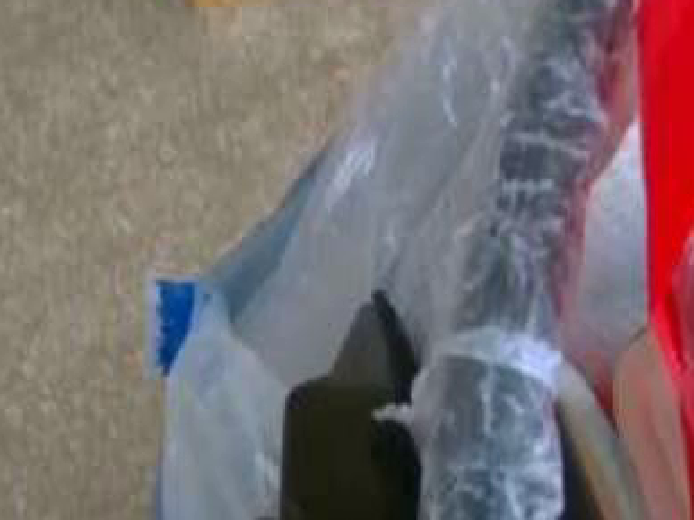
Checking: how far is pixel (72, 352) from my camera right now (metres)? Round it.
0.41 metres

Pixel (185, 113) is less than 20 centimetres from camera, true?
no

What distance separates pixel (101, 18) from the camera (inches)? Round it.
20 inches

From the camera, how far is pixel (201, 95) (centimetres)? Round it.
51 centimetres

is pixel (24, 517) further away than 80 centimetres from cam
no

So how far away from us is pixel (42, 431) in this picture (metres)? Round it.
0.39 metres

